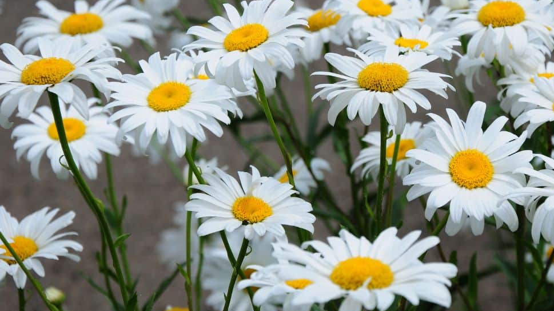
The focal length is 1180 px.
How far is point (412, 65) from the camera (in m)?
0.560
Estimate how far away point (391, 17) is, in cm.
67.1
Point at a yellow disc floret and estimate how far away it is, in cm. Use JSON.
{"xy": [361, 274], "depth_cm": 45.8}
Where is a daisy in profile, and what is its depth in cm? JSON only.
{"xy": [368, 273], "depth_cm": 45.9}
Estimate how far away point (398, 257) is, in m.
0.472
